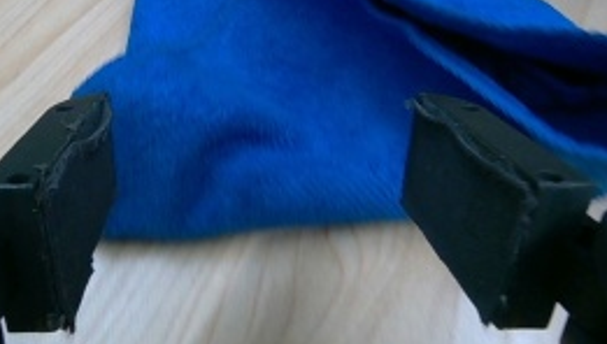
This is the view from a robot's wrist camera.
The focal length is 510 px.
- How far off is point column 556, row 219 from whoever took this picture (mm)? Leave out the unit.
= 79
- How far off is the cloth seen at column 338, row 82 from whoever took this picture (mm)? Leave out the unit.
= 173
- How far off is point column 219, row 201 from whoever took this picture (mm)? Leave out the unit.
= 148
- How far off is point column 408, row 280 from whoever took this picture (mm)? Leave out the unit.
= 151
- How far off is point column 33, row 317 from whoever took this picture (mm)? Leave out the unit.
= 72
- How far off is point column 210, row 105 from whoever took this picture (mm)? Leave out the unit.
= 151
